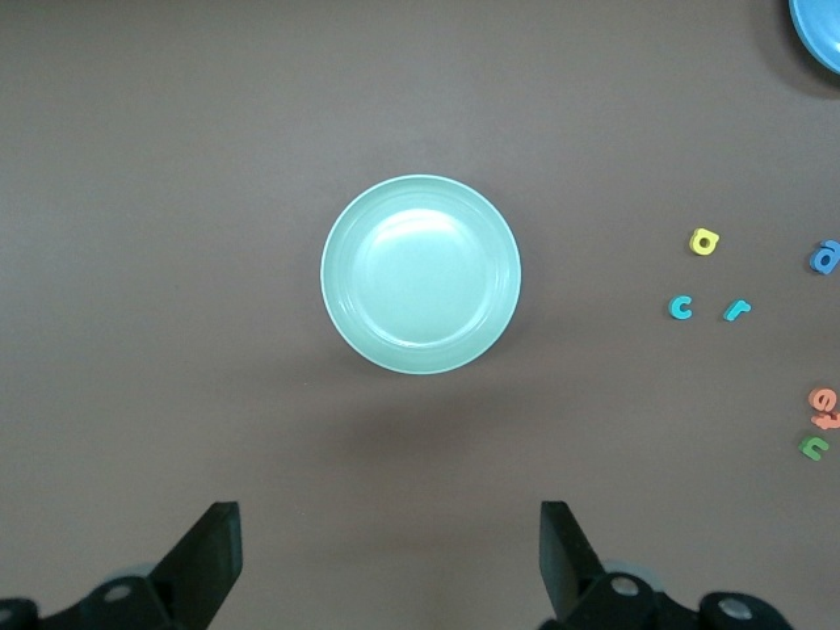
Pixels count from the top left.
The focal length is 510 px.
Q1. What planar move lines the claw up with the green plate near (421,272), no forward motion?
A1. right: 0.8 cm; up: 8.0 cm

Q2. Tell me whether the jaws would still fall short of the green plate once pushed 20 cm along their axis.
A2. yes

